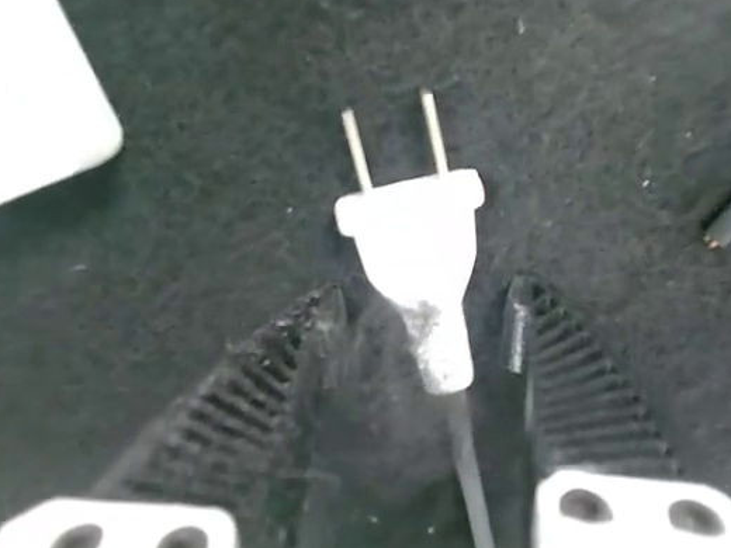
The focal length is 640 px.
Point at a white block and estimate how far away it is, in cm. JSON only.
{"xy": [17, 76], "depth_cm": 9.7}
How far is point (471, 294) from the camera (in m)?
0.12
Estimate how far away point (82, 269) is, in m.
0.11
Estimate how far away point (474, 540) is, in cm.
13.5
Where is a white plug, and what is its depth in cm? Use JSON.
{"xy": [411, 245], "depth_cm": 10.8}
